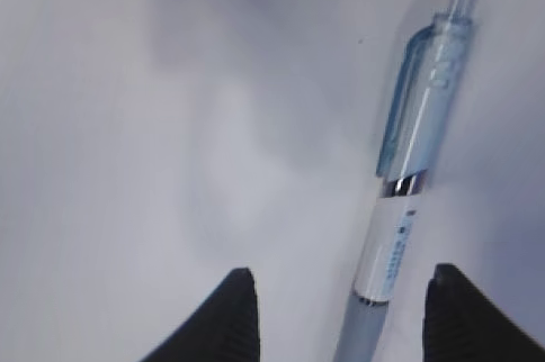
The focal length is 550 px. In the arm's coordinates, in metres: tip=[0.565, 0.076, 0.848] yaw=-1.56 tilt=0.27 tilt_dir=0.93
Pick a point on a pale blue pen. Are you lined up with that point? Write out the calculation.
Pale blue pen: at (399, 222)
Spot straight below the gripper: (367, 209)
Offset right in the picture ≈ 0.010 m
Offset up in the picture ≈ -0.001 m
Picture right, in the arm's axes = (cos(yaw), sin(yaw)) = (cos(-1.56), sin(-1.56)) = (0.011, -1.000)
Picture up, in the arm's axes = (-sin(yaw), cos(yaw)) = (1.000, 0.011)
Move = offset right × picture right + offset up × picture up = 0.010 × (0.011, -1.000) + (-0.001) × (1.000, 0.011) = (-0.001, -0.010) m
Target = tip + move = (0.565, 0.076) + (-0.001, -0.010) = (0.564, 0.066) m
Length of the move = √((-0.001)² + (-0.010)²) = 0.010 m
Lined up (within 0.02 m)? 0.010 < 0.02, so yes
